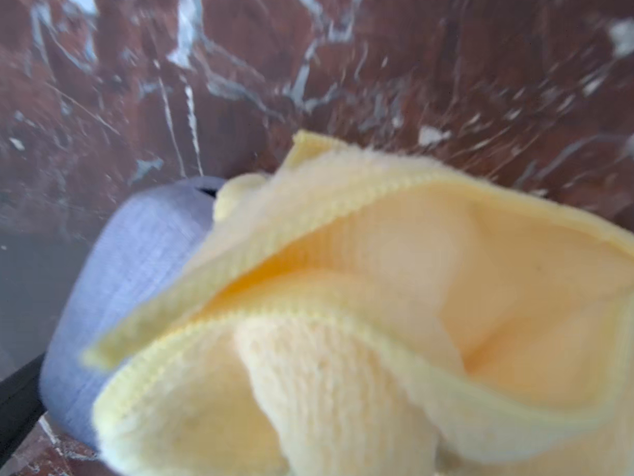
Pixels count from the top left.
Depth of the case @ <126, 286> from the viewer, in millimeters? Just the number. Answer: 110
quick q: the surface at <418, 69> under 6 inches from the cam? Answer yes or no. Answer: Yes
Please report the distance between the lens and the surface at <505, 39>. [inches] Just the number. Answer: 3.0
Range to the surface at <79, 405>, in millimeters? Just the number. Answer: 152
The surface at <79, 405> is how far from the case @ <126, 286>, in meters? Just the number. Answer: 0.073
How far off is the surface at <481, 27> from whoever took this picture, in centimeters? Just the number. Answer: 7.8
